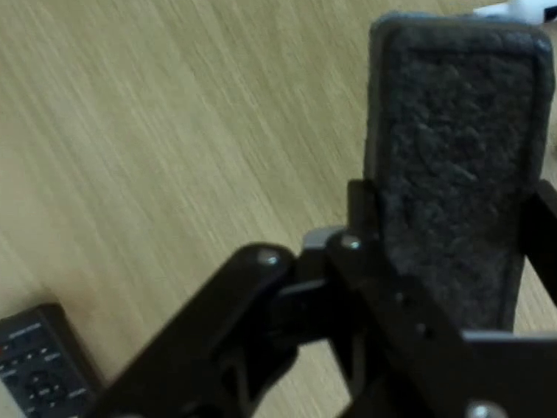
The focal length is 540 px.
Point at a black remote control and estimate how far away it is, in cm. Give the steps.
Position in the image: (30, 346)
Edges: (5, 385), (80, 346)
Apparent span = √((80 - 5)² + (385 - 346)²) = 85 px
Physical span ≈ 4.9 cm
Distance from the camera = focal length × physical span / apparent span = 540 × 4.9 / 85 = 31.1 cm
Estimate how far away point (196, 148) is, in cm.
29.7
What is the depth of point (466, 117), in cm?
14.9
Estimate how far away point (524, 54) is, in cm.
14.4
